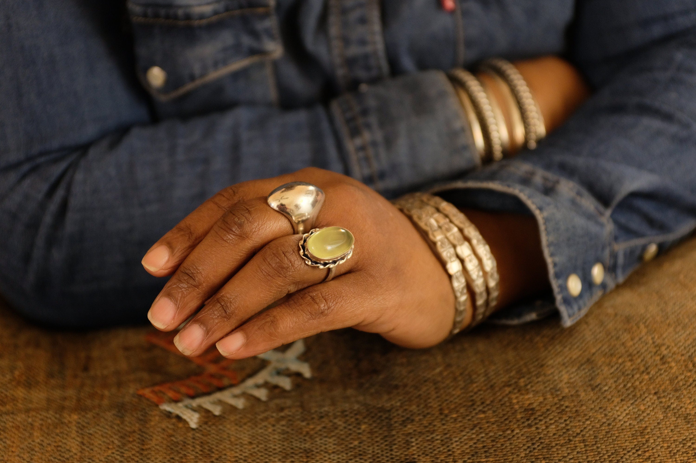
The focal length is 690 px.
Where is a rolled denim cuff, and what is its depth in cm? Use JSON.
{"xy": [404, 132], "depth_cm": 45.0}
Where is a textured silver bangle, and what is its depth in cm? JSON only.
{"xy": [443, 256], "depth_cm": 36.8}
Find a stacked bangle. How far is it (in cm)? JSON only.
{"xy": [457, 255], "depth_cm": 37.3}
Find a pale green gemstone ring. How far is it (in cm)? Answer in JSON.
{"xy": [326, 248], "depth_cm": 31.5}
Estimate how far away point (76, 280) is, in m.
0.431
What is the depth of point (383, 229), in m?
0.348
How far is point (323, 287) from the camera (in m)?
0.323
